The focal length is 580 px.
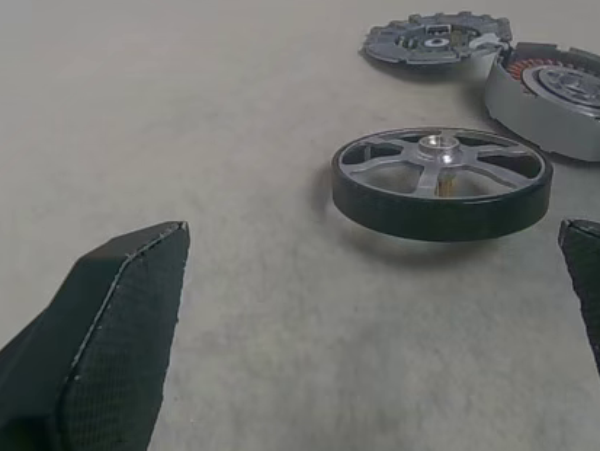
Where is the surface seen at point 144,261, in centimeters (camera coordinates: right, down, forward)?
(-2.2, 0.5, 8.2)

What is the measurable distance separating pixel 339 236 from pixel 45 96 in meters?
0.15

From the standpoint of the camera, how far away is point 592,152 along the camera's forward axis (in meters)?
0.28

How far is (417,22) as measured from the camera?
0.38 metres

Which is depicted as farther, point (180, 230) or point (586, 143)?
point (586, 143)

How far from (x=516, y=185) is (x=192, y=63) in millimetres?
185

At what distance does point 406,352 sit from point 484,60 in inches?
10.28

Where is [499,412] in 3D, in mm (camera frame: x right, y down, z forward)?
(57, 53, 166)

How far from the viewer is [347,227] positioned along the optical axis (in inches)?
8.67

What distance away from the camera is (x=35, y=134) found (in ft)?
0.78

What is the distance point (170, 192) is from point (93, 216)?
3.0cm

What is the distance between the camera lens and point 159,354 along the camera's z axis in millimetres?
86

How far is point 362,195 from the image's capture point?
0.20 meters

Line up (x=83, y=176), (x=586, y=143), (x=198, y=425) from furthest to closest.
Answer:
(x=586, y=143), (x=83, y=176), (x=198, y=425)

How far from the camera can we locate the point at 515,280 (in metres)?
0.21

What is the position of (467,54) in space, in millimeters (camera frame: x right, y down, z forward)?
(98, -101, 331)

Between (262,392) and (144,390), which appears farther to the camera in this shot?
(262,392)

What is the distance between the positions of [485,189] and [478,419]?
92mm

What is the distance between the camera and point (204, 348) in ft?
0.55

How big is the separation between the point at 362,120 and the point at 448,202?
0.360 ft

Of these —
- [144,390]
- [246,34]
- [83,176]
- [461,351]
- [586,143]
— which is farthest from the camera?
[246,34]

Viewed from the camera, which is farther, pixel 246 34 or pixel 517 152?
pixel 246 34

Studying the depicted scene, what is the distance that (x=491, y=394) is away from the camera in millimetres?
170
